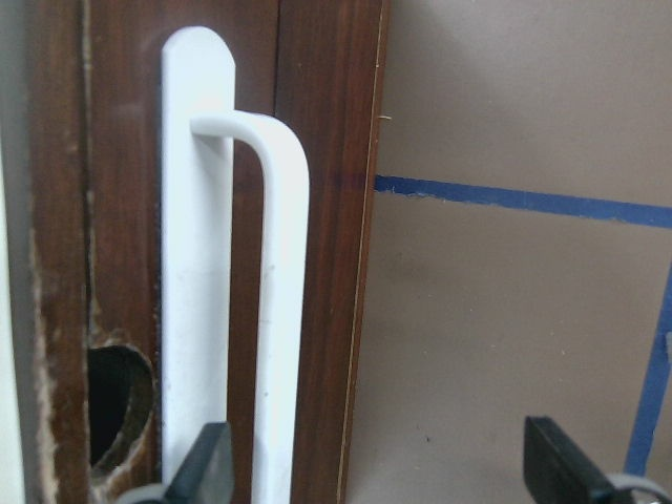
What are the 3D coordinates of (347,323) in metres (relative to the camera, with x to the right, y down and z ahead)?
(0.003, 0.044, 0.283)

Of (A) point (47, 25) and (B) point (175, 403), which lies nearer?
(A) point (47, 25)

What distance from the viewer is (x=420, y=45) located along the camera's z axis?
0.266m

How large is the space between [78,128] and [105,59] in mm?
18

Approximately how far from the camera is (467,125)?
0.858 feet

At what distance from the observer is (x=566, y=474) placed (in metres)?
0.118

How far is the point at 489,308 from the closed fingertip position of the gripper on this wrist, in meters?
0.135

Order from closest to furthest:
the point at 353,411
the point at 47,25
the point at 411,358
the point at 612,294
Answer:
the point at 47,25, the point at 612,294, the point at 411,358, the point at 353,411

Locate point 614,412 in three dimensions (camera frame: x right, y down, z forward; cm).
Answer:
(14.2, 8.5, 25.2)

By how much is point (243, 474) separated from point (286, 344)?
0.257ft

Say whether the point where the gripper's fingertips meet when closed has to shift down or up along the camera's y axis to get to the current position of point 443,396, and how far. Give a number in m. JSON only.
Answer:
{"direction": "down", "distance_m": 0.028}

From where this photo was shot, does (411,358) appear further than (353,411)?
No

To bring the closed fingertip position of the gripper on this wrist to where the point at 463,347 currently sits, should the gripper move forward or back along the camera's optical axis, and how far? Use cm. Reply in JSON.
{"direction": "forward", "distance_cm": 12.1}

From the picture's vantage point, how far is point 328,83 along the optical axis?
21.6 cm

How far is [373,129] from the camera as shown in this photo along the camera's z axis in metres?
0.274

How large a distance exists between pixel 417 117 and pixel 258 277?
145mm

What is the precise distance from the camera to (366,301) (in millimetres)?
303

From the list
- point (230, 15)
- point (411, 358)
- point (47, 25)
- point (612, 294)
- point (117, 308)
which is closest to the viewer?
point (47, 25)

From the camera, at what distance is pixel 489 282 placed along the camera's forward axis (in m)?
0.269

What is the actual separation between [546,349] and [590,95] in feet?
0.434

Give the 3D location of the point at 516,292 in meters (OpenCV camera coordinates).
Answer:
(0.095, 0.024, 0.264)

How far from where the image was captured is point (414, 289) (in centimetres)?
28.8

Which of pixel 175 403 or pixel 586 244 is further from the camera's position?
pixel 586 244

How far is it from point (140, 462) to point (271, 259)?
7.2 cm

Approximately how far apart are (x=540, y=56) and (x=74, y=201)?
0.735ft

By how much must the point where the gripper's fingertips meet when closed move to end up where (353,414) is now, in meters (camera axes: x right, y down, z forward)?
(-0.004, 0.049, 0.159)

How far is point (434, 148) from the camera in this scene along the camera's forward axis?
10.67 inches
